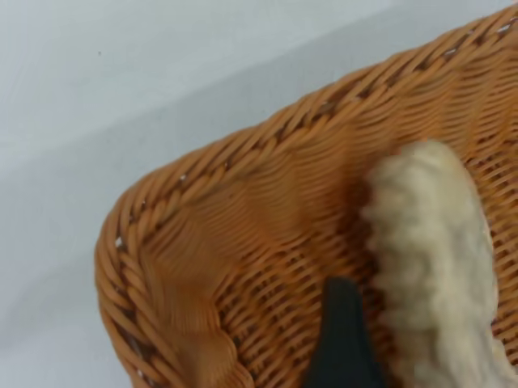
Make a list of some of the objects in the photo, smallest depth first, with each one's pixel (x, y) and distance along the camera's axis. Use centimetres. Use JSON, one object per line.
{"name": "beige bumpy object", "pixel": [431, 240], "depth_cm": 20.5}
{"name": "brown wicker basket", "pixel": [211, 268], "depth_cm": 22.4}

